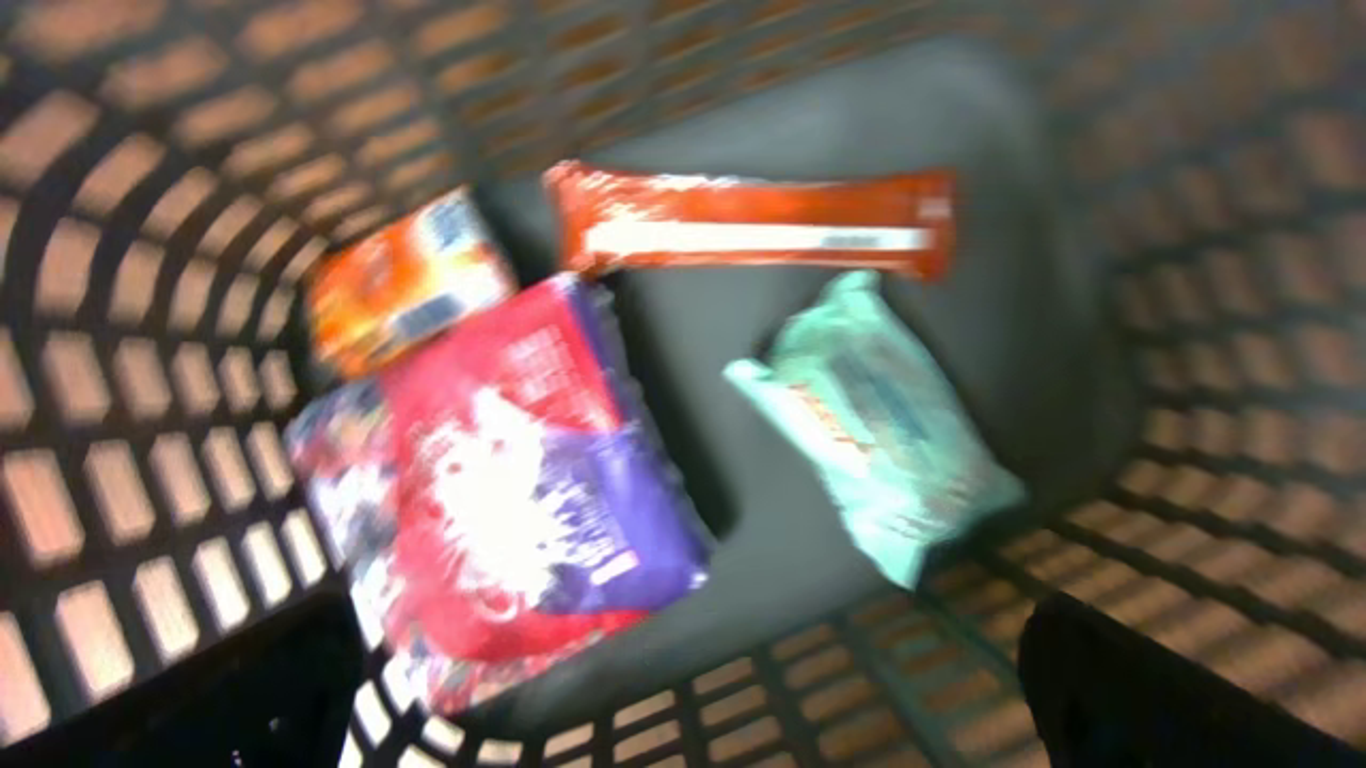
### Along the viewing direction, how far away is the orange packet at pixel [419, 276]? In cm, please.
Close to 26.8 cm.

